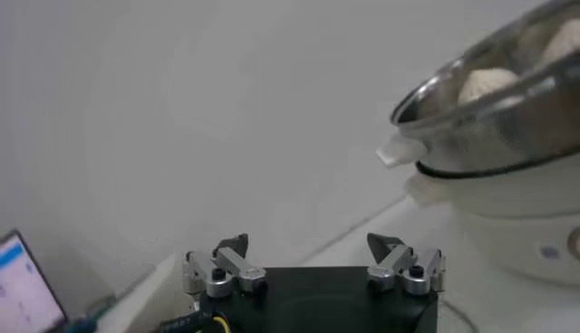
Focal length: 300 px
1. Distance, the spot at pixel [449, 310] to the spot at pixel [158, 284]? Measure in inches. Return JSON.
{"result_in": 18.4}
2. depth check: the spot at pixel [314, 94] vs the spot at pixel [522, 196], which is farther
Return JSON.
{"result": "spot at pixel [314, 94]"}
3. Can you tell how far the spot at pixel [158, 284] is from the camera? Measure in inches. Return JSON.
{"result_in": 20.9}
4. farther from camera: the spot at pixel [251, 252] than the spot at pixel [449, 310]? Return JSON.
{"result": true}
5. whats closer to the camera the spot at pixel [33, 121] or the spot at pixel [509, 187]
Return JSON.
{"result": "spot at pixel [509, 187]"}
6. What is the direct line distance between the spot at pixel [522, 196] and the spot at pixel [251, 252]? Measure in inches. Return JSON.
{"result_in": 22.2}
